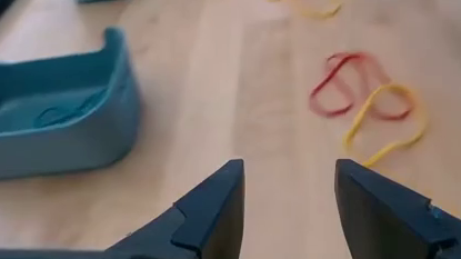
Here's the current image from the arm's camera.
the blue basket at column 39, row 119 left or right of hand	Left.
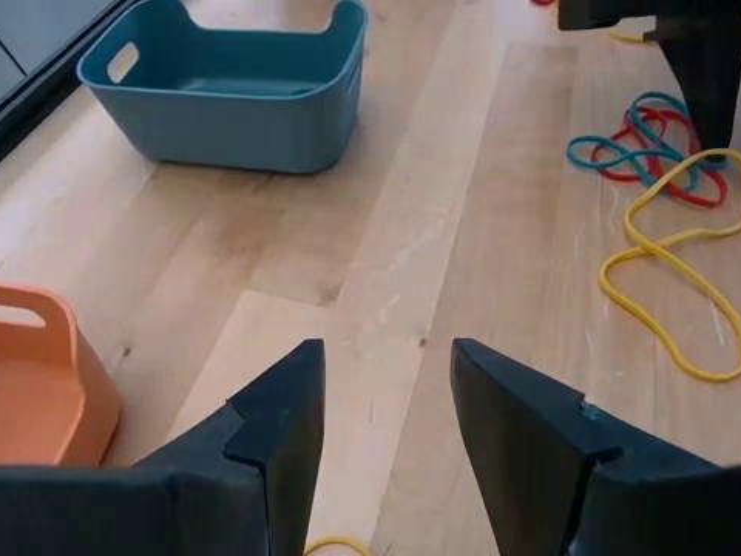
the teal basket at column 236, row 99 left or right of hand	Left.
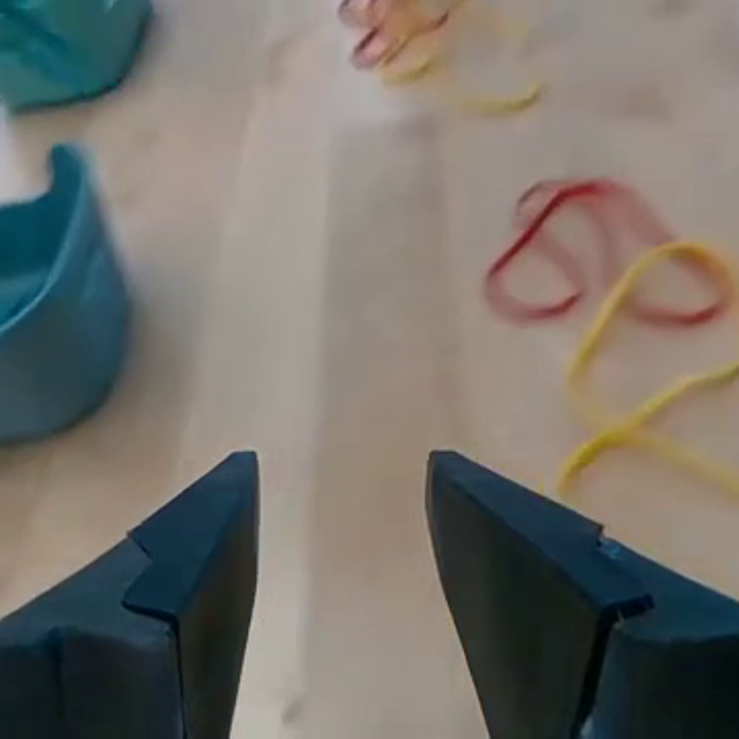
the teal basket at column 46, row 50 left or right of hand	Left.
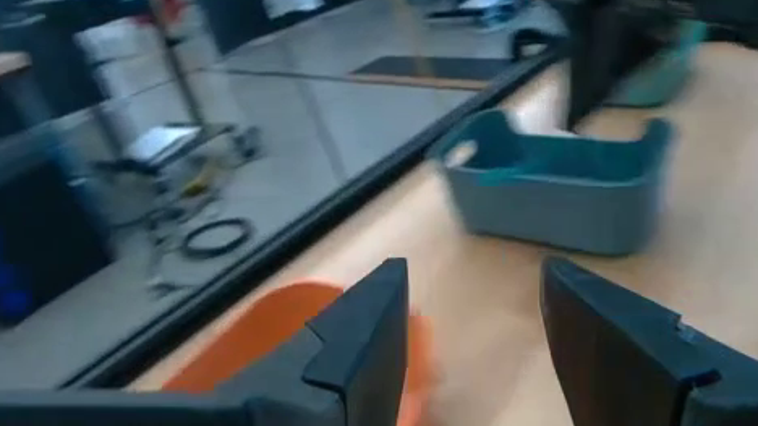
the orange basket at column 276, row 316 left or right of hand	Left.
